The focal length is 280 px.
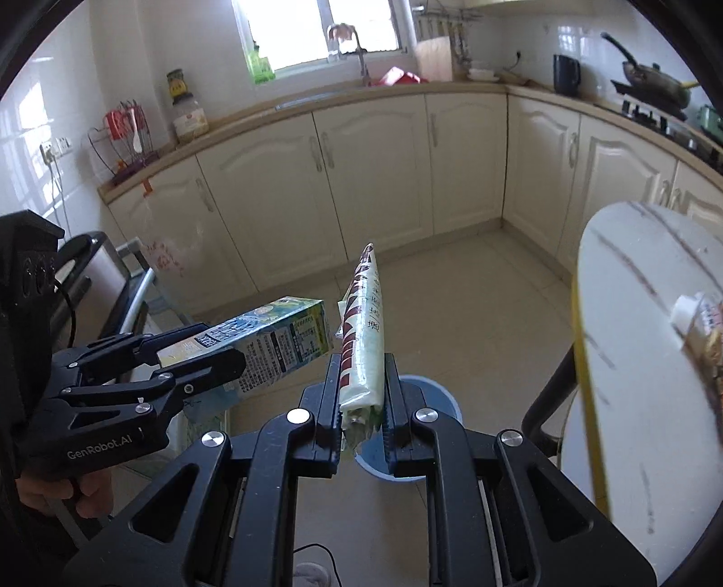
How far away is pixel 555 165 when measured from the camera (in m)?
0.81

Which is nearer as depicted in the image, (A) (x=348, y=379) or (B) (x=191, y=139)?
(A) (x=348, y=379)

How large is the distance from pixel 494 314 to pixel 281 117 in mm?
1028

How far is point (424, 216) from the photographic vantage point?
1.19 metres

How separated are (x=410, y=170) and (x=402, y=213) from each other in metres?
0.20

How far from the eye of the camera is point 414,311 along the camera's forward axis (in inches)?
41.59

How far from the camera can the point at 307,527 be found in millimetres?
550

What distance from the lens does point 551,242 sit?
102.1 cm

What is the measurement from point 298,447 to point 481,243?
138.8 centimetres

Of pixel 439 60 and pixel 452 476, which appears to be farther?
pixel 439 60

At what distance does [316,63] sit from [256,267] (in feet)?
3.68

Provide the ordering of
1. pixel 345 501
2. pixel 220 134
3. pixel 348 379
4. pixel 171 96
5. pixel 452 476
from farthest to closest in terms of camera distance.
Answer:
pixel 171 96, pixel 220 134, pixel 345 501, pixel 348 379, pixel 452 476

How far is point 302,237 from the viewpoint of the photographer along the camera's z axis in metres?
1.08

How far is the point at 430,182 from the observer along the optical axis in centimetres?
107.4

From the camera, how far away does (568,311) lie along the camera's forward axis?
34.68 inches

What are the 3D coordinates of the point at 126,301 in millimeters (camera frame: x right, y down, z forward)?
(-507, 22, 455)

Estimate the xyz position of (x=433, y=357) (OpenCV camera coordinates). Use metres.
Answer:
(0.250, 0.222, 0.898)

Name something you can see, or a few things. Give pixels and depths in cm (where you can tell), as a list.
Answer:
- wrapper [362, 334]: 10.3 cm
- bin [445, 400]
